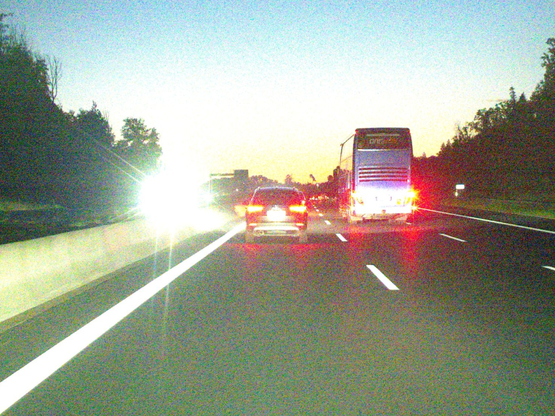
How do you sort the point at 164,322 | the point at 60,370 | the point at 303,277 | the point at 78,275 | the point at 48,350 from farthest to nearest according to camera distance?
the point at 303,277
the point at 78,275
the point at 164,322
the point at 48,350
the point at 60,370

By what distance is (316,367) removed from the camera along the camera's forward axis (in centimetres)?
1081

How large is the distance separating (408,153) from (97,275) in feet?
105

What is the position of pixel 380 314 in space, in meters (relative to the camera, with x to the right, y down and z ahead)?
(1.24, 1.27, 15.22)

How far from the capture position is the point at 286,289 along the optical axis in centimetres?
1893

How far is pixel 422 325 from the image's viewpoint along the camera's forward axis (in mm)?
13927

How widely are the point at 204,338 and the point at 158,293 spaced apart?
5.34 metres

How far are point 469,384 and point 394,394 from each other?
77 cm

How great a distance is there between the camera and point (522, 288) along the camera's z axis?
756 inches

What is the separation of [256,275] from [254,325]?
800cm

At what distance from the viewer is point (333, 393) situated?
933 centimetres

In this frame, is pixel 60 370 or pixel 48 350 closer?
pixel 60 370

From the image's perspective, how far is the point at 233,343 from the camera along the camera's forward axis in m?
12.5

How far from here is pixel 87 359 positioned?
11.1 m

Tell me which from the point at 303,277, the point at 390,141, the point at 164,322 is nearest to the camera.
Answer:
the point at 164,322

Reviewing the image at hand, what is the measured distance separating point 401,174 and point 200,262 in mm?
26382

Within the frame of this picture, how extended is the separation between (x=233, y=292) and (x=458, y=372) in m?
8.13

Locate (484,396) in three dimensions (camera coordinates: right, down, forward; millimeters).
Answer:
(1507, 1367, 9208)

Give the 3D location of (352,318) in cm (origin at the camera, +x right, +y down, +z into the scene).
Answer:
(89, 129, 1488)

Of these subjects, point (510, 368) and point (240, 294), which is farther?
point (240, 294)

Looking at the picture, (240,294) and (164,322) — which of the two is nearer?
(164,322)

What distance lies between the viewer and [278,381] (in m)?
10.1

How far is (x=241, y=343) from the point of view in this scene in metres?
12.3
